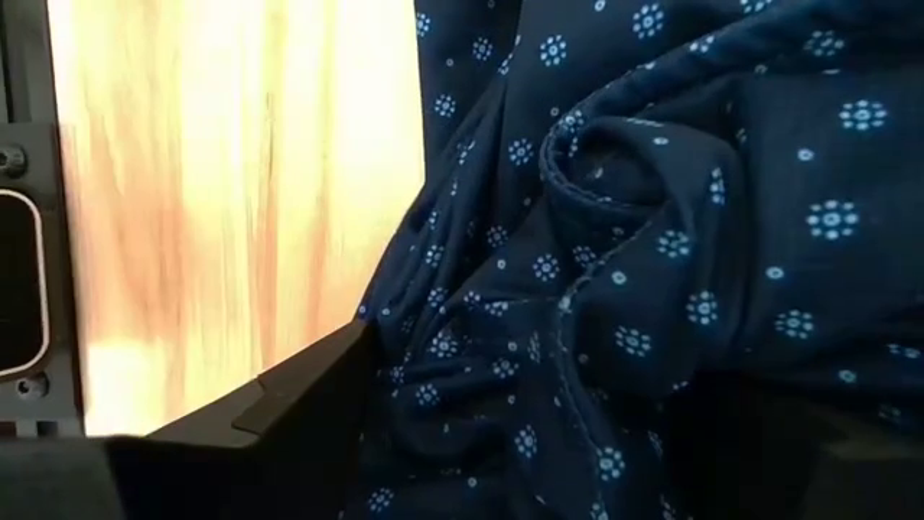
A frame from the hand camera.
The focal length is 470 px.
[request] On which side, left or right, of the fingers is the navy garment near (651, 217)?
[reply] Should be right.
